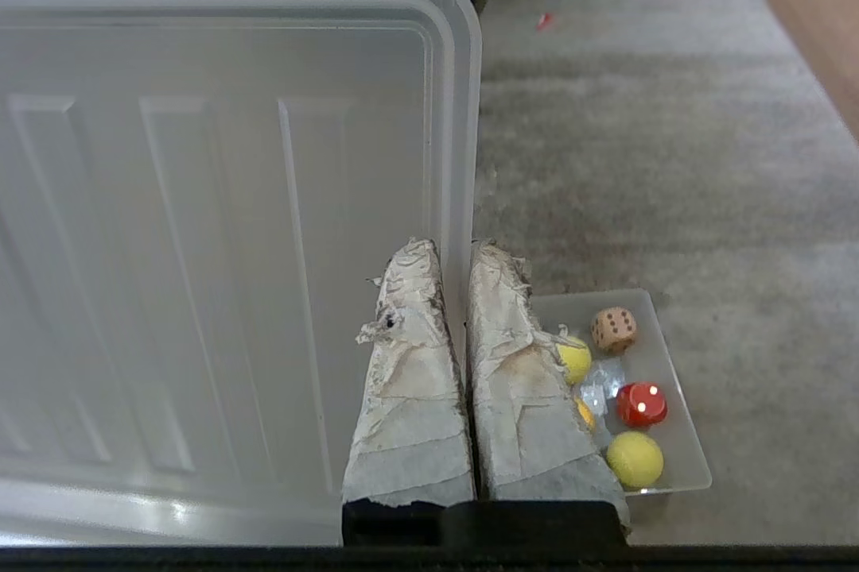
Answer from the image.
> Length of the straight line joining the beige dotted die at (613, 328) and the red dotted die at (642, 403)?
4.2 in.
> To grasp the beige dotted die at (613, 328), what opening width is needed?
2.4 in.
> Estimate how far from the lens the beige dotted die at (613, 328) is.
27.9 in.
